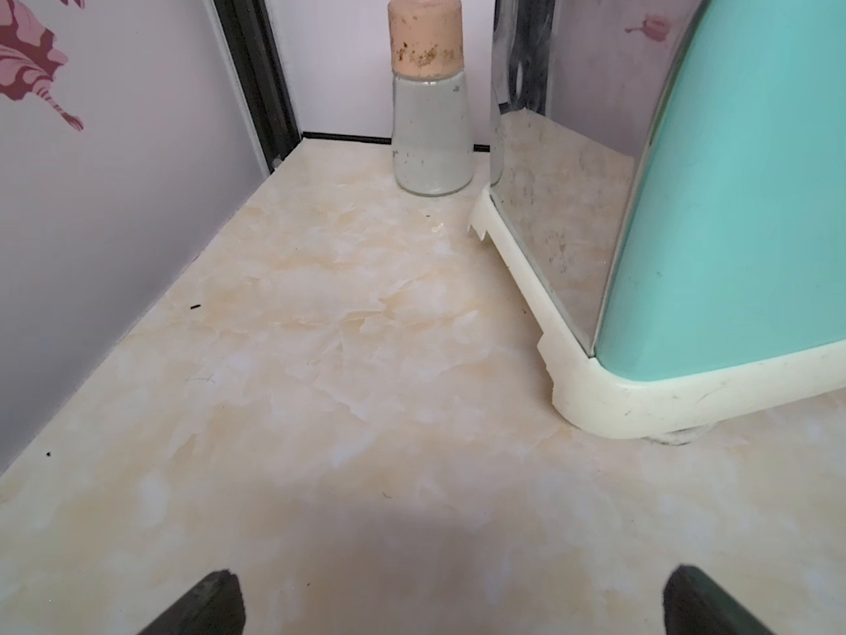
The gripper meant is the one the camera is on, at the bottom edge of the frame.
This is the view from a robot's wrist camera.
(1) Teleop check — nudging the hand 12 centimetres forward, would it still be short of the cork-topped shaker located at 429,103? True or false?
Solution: true
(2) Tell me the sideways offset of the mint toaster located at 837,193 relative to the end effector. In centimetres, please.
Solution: 11.7 centimetres to the right, roughly.
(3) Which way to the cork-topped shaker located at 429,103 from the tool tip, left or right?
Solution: Left for the cork-topped shaker located at 429,103.
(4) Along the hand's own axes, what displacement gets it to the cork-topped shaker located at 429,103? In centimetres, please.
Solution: You'd move 1.2 centimetres to the left, 9.1 centimetres up and 29.8 centimetres forward.
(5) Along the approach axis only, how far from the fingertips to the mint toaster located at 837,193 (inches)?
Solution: About 3.0 inches.
